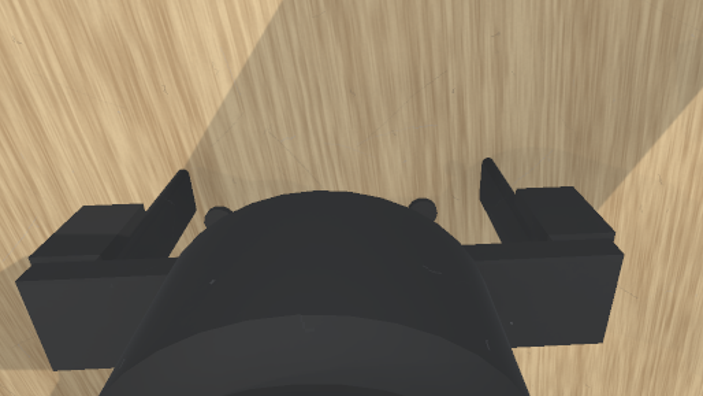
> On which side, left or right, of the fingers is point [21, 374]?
Should be left.
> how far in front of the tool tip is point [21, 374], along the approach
0.5 cm or so.
